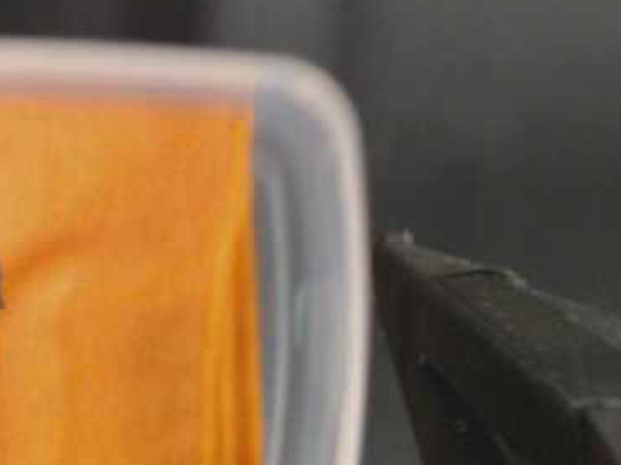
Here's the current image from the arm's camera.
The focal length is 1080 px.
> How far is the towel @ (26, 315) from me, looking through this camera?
33.9 cm
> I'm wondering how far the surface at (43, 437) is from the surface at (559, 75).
21.8 cm
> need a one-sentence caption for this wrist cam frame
A blurry close-up of orange fabric in a pale plastic container, with a dark object to the right.
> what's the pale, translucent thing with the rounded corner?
a plastic bin or tub
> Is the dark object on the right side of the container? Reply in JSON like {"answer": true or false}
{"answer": true}
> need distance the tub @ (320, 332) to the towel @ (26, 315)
9.8 cm
